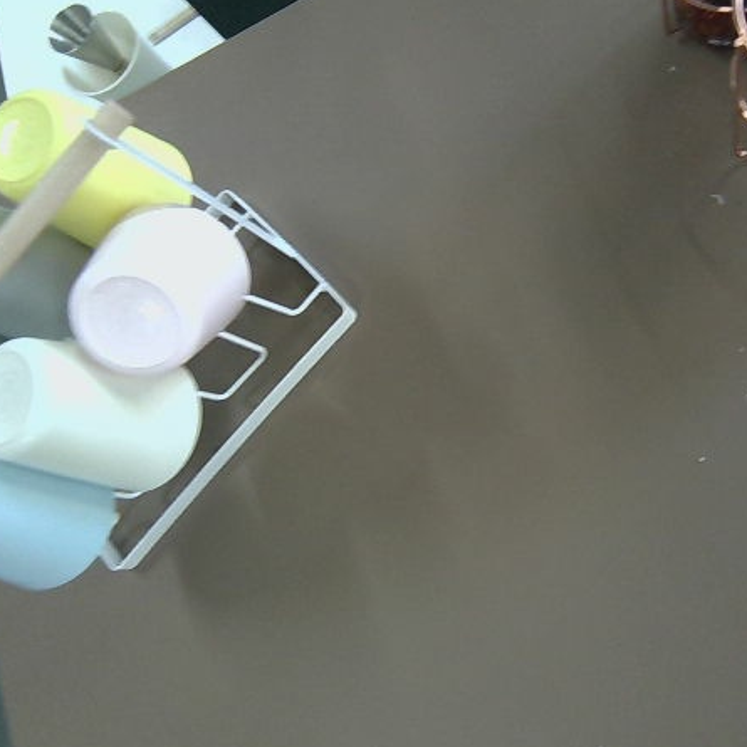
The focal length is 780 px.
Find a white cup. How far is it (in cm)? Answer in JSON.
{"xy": [167, 281], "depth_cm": 34.7}
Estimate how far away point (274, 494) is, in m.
0.488
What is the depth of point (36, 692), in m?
0.515
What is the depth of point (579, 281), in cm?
45.2
